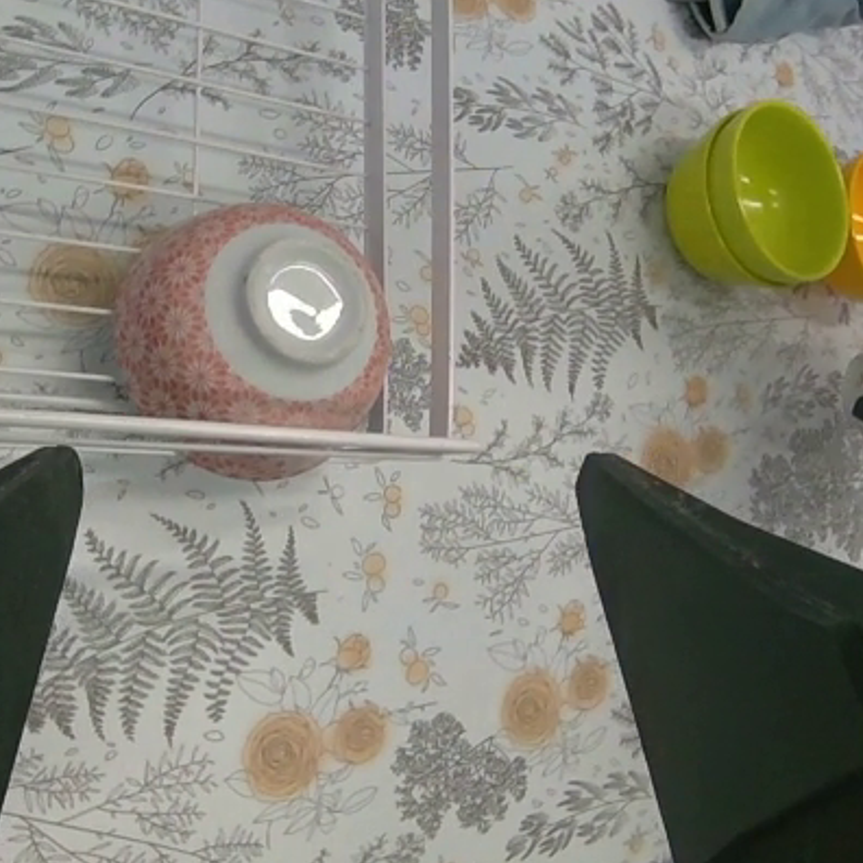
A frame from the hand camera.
What lateral correction lines the TCP up with the lime green bowl at pixel (694, 229)? Reply in plain English.
Should be 21.5 cm right.
What is the distance that the fingertips are from the whitish patterned bowl at pixel (249, 310)? Reply in plain English.
The gap is 15.7 cm.
How much more forward travel do the fingers need to be level with the lime green bowl at pixel (694, 229)? Reply in plain English.
It's 31.2 cm.
